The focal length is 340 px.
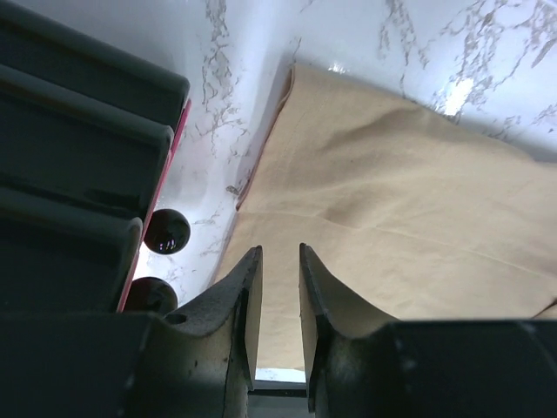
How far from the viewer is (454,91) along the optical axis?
0.22 m

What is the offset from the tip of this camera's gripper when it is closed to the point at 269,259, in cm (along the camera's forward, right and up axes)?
(14.9, -1.0, -2.4)

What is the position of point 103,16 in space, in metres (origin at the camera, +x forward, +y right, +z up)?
(0.175, -0.094, 0.101)

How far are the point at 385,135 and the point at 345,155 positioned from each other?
30 millimetres

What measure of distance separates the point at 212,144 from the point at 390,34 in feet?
0.42

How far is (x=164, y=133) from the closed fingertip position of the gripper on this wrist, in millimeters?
67

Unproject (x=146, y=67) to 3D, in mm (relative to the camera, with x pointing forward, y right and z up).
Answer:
(159, -64, 67)

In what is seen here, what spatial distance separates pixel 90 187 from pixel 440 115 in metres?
0.22

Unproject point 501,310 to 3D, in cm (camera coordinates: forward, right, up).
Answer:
(38.9, 25.2, -11.6)

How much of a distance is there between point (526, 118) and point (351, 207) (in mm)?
138

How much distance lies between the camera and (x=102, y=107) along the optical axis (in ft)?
0.40

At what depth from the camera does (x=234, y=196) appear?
0.838 ft

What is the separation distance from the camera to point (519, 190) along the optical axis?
0.922 ft

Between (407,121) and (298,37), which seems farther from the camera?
(407,121)

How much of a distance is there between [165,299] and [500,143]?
252 millimetres

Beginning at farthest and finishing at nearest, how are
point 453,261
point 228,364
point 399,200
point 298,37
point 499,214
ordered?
1. point 453,261
2. point 499,214
3. point 399,200
4. point 298,37
5. point 228,364

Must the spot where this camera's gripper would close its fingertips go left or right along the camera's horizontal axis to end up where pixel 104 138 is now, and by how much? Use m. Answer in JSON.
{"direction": "left", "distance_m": 0.060}

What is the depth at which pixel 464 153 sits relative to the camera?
0.828 ft

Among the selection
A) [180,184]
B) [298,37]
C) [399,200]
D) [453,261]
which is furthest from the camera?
[453,261]

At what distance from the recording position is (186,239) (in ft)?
0.75

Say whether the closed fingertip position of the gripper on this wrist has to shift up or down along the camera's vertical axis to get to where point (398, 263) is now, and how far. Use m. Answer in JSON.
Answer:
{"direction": "down", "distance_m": 0.031}

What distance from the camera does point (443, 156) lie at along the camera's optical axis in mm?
252

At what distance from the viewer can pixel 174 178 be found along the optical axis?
0.788 feet

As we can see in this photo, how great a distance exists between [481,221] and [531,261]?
0.09 m

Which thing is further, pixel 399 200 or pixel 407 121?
pixel 399 200

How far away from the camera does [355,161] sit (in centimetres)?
24.7

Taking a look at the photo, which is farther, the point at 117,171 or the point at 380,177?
the point at 380,177
